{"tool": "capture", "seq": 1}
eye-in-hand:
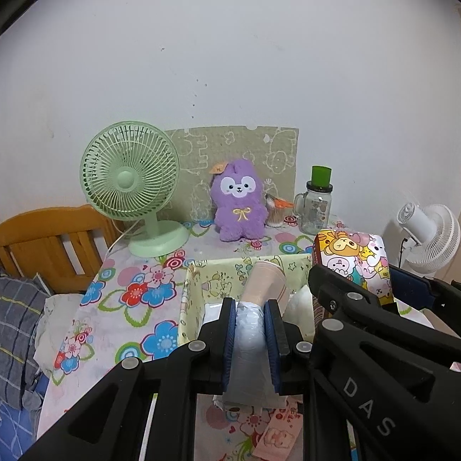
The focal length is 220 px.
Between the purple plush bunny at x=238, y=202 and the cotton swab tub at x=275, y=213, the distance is 124 mm.
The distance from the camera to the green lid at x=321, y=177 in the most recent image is 512 mm.
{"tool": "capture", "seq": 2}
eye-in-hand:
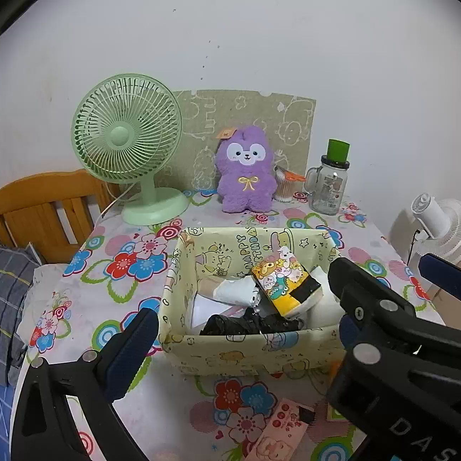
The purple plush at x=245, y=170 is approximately 126 mm in width.
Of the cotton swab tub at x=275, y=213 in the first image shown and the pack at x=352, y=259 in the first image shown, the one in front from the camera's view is the pack.
